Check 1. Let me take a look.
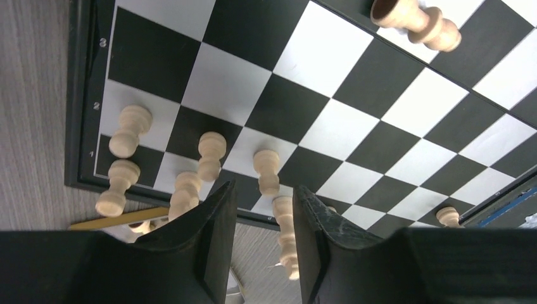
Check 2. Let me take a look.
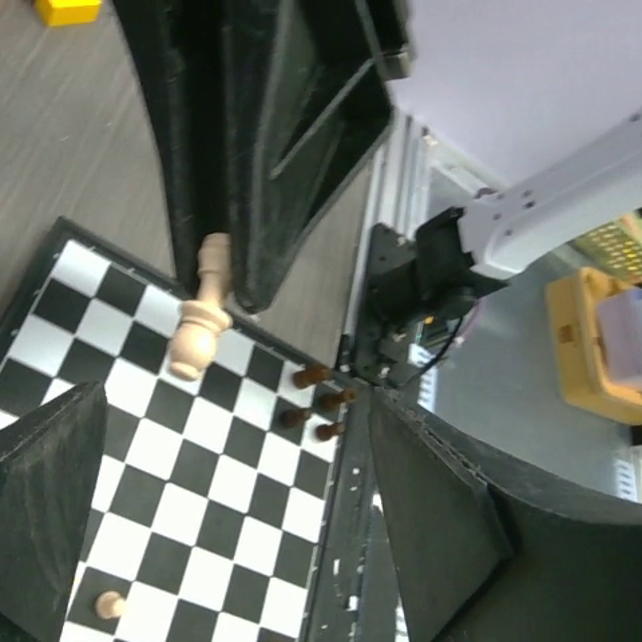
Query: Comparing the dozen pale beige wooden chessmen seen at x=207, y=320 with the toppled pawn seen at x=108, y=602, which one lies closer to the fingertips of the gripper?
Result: The dozen pale beige wooden chessmen.
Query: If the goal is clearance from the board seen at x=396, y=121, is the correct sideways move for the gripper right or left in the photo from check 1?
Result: Left.
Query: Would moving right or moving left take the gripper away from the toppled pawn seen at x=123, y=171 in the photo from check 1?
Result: Right.
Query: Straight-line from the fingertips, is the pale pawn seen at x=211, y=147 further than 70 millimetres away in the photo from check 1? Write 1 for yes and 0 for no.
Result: 0
